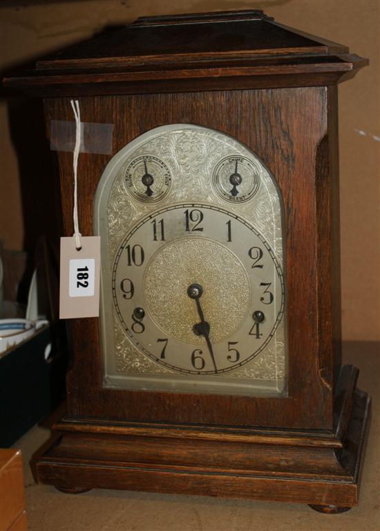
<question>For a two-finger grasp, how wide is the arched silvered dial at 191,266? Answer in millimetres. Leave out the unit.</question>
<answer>152</answer>
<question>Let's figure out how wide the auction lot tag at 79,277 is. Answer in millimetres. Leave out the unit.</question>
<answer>33</answer>
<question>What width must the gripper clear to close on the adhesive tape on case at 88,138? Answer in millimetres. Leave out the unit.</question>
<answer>25</answer>
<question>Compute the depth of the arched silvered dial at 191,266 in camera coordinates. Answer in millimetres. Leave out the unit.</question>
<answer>940</answer>
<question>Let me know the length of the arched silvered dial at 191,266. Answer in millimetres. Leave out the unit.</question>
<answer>226</answer>
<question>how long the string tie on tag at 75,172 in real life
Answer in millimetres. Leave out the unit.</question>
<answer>123</answer>
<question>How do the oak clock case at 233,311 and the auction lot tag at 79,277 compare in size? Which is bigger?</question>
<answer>oak clock case</answer>
